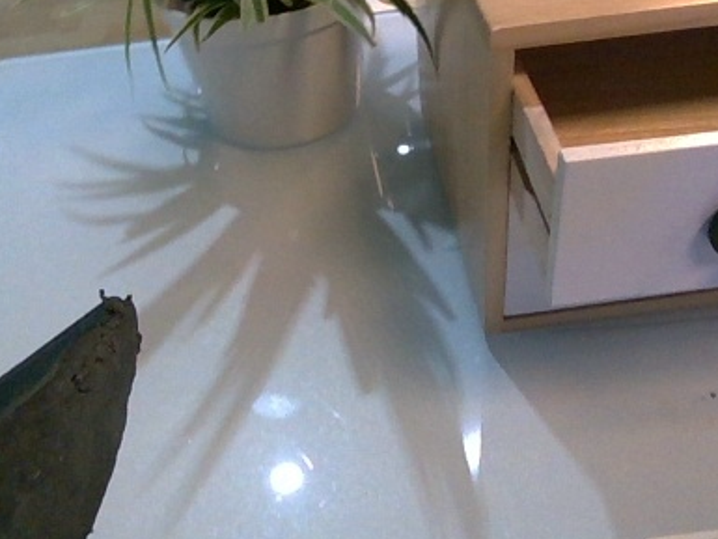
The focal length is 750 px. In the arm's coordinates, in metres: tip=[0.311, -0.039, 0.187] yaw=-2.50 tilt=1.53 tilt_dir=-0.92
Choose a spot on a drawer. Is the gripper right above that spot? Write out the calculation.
Drawer: pixel (709, 209)
Spot straight below the gripper: below the picture
Gap right in the picture ≈ 0.114 m
Gap up in the picture ≈ 0.164 m
Picture right, in the arm's axes = (cos(yaw), sin(yaw)) = (cos(-2.50), sin(-2.50)) = (-0.801, -0.598)
Picture up, in the arm's axes = (-sin(yaw), cos(yaw)) = (0.598, -0.801)
Move = gap right × picture right + gap up × picture up = 0.114 × (-0.801, -0.598) + 0.164 × (0.598, -0.801) = (0.007, -0.200) m
Goal = tip + move = (0.311, -0.039) + (0.007, -0.200) = (0.318, -0.239) m
Distance to move = √(0.007² + (-0.200)²) = 0.200 m
Lined up (within 0.02 m)? 0.200 ≥ 0.02, so no
